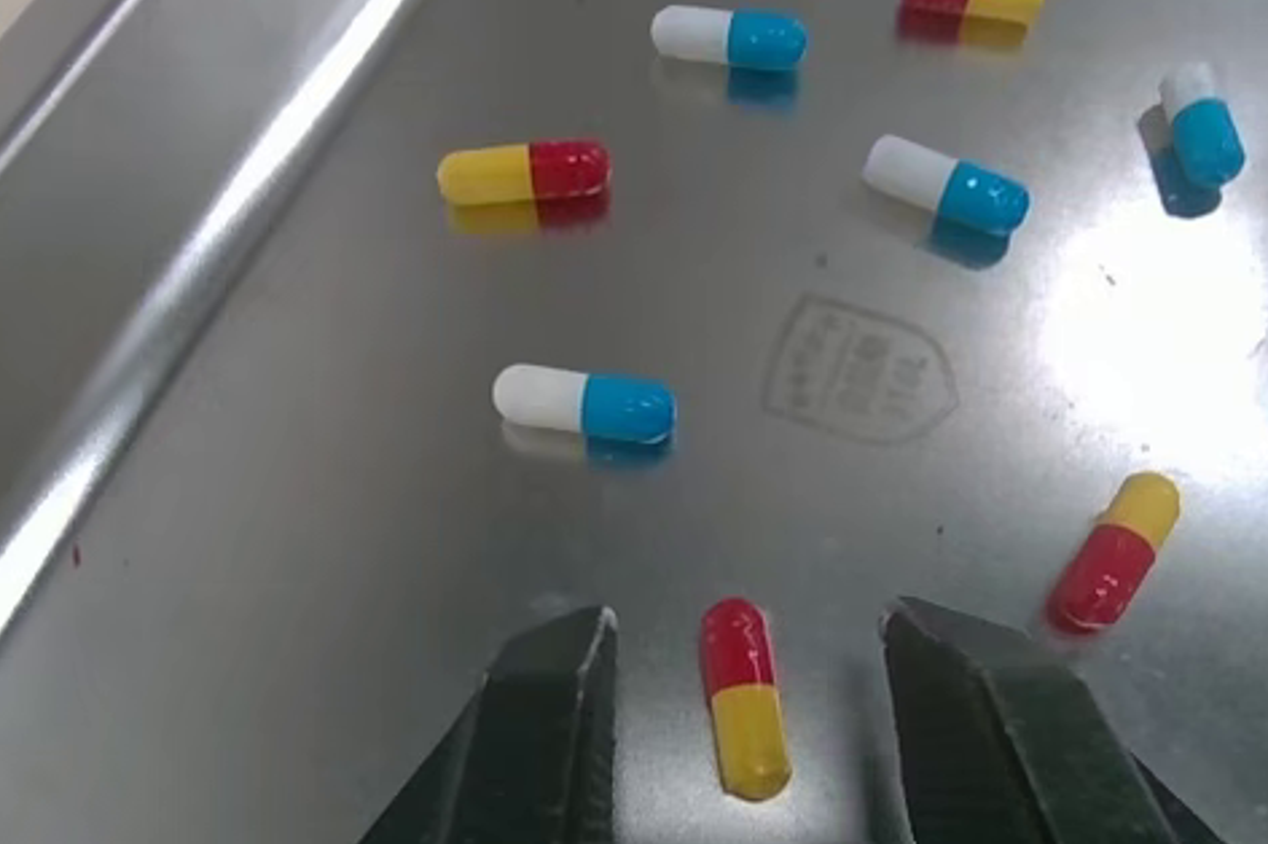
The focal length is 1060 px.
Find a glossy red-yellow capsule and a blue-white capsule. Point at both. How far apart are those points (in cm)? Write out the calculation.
Glossy red-yellow capsule: pixel (740, 673), depth ~ 11.2 cm
Blue-white capsule: pixel (613, 407), depth ~ 12.5 cm
Difference in the image plane ~ 3.3 cm
Depth difference = 12.5 - 11.2 = 1.3 cm
Distance = sqrt(difference in the image plane**2 + depth difference**2) = sqrt(3.3**2 + 1.3**2) = 3.5 cm
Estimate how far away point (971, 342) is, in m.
0.13
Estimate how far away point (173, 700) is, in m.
0.11
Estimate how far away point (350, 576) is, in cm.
12.0
